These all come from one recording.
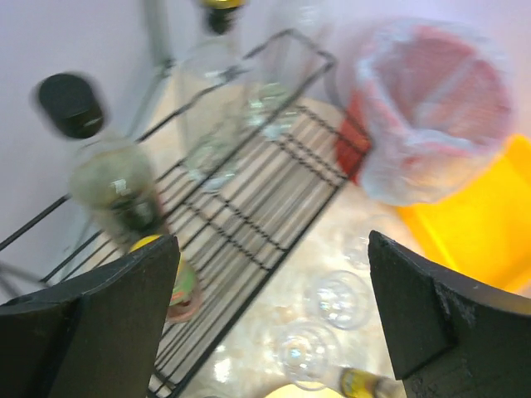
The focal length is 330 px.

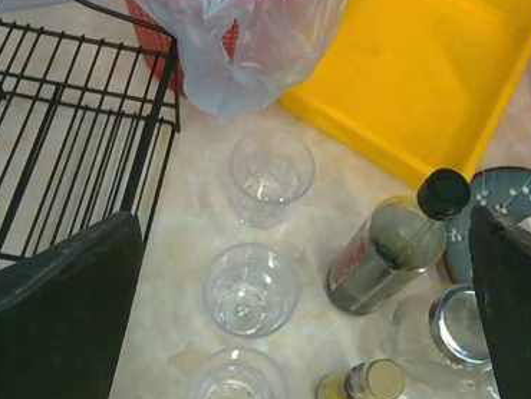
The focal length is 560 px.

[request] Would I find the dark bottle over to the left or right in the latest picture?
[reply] Right.
